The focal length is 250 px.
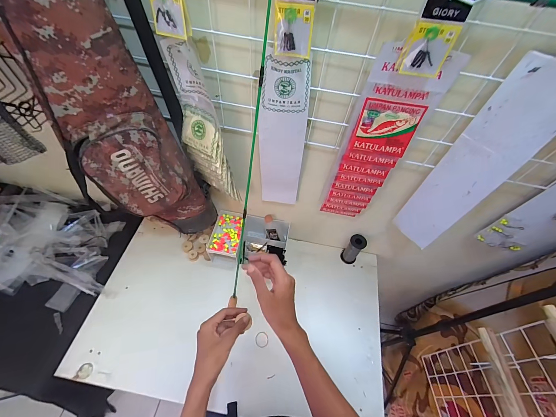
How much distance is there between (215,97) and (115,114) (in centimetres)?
17.1

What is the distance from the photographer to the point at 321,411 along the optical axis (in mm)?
381

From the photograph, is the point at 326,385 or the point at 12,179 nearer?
the point at 326,385

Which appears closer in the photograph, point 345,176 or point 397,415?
point 345,176

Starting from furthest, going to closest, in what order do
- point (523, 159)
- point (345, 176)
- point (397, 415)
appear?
point (397, 415)
point (345, 176)
point (523, 159)

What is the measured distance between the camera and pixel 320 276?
819 mm

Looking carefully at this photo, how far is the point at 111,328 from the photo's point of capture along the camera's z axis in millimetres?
687

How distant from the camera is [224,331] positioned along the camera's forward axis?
1.666ft

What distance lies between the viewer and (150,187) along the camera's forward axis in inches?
21.16

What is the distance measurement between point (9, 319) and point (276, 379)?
71.9 cm

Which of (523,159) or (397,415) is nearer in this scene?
(523,159)

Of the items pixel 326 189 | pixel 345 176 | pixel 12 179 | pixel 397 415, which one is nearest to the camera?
pixel 345 176

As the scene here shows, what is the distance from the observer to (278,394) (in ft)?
2.045

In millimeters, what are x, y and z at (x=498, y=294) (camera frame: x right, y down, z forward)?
(647, 254, 741)

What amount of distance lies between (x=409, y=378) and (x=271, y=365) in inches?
31.18

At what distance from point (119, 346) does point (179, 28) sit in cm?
75.3

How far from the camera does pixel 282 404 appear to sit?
24.05 inches

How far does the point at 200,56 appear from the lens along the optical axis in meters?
0.431

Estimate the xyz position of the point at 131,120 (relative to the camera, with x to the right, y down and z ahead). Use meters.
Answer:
(-0.255, -0.154, 0.439)

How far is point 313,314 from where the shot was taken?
773 mm

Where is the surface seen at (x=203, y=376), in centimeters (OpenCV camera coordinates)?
(-12.2, 27.7, 41.6)

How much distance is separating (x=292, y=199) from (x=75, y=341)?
2.239 feet

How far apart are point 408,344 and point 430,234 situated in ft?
2.008
